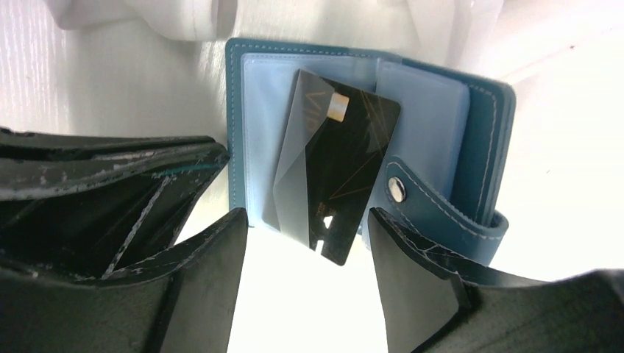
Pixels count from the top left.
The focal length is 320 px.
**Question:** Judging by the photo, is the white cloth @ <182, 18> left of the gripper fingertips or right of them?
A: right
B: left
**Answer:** B

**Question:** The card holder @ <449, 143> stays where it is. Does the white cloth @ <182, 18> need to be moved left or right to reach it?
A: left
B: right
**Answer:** B

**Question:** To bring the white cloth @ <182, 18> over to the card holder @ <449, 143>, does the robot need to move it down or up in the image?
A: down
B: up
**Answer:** A

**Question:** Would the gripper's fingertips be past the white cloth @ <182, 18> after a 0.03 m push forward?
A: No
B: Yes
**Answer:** A

